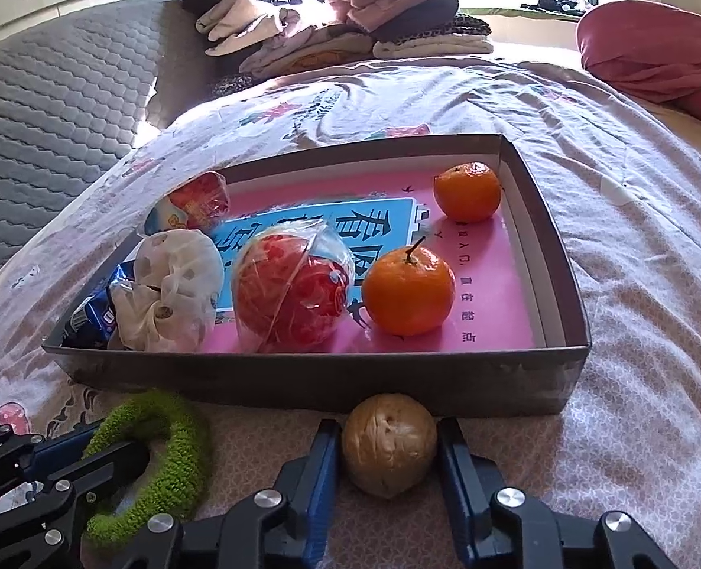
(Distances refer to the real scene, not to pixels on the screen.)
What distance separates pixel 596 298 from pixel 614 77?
692 mm

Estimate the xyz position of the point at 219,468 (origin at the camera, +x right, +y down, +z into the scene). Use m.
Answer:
(-0.054, 0.070, 0.123)

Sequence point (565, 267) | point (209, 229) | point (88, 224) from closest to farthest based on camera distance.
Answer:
point (565, 267)
point (209, 229)
point (88, 224)

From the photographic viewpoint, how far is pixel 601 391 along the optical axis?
11.3cm

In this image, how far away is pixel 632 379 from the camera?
0.110 metres

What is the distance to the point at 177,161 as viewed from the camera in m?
0.506

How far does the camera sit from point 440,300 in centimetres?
13.6

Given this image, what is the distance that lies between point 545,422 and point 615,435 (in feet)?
0.094

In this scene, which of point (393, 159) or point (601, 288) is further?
point (393, 159)

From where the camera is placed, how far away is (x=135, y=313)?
0.161 metres

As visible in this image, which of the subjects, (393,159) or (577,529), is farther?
(393,159)

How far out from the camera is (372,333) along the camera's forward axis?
0.158m

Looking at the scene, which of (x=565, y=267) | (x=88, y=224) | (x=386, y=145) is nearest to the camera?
(x=565, y=267)

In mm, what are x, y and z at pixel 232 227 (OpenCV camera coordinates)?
(-97, -49, 287)

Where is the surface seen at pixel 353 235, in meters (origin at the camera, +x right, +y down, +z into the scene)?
(0.001, -0.031, 0.229)

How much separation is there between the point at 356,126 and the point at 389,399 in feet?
1.283

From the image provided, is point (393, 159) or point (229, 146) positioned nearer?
point (393, 159)

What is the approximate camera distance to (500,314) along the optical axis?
14.9 centimetres

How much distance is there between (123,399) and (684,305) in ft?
0.992

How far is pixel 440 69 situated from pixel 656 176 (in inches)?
20.69

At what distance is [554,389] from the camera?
104mm

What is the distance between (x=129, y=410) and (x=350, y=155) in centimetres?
25.3

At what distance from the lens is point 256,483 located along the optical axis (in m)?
0.116
